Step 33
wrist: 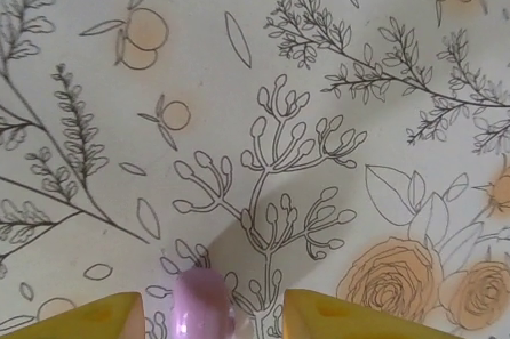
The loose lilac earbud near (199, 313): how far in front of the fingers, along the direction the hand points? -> 10 mm.
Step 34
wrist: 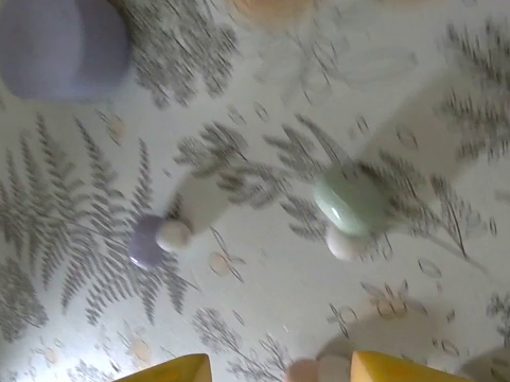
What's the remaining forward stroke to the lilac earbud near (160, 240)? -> 65 mm.
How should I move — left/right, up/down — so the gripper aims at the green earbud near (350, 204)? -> Right: 19 mm; up: 27 mm.
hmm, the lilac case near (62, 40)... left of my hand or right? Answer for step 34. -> Left.
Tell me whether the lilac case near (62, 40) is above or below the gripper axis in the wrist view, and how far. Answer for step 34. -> Up: 66 mm.
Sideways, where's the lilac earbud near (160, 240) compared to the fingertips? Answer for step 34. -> Left: 43 mm.
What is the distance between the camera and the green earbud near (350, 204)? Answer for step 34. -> 112 mm.
